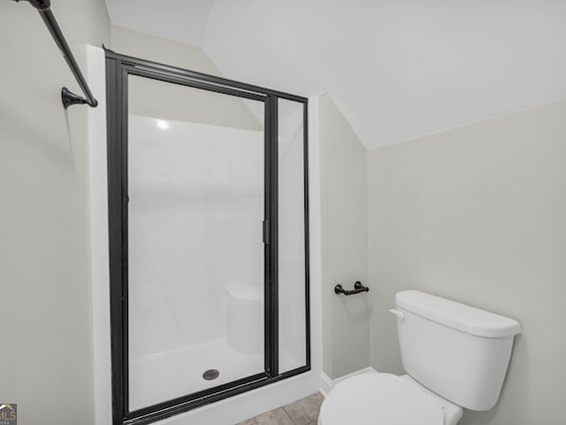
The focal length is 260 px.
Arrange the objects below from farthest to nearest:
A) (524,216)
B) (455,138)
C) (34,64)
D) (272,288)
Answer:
(272,288) → (455,138) → (524,216) → (34,64)

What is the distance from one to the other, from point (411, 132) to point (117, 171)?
148 centimetres

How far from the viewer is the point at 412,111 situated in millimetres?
1336

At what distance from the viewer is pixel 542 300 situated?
1.01m

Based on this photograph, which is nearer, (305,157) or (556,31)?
(556,31)

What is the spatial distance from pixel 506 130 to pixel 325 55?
88 cm

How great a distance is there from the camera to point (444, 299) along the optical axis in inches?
50.6

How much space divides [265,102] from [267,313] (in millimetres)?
1253

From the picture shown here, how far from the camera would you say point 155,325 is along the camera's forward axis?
1619mm

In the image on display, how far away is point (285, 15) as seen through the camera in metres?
1.26

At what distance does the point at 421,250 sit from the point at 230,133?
1.33 metres

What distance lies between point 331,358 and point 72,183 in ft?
5.25

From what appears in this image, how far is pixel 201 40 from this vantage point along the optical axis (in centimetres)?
174

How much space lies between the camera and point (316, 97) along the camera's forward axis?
162 centimetres

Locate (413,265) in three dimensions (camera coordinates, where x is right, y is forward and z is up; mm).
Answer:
(714, 1456, -291)

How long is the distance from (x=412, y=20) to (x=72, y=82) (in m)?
1.29

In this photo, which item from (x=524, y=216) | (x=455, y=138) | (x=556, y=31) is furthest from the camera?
(x=455, y=138)

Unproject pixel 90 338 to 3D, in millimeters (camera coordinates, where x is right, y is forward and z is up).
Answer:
(-791, 1018, -517)

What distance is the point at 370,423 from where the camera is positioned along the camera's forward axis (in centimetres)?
92

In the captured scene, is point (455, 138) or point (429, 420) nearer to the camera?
point (429, 420)

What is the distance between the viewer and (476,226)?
118 centimetres

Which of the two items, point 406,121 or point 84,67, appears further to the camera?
point 406,121

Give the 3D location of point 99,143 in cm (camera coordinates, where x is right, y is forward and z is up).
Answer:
(-79, 107, 29)
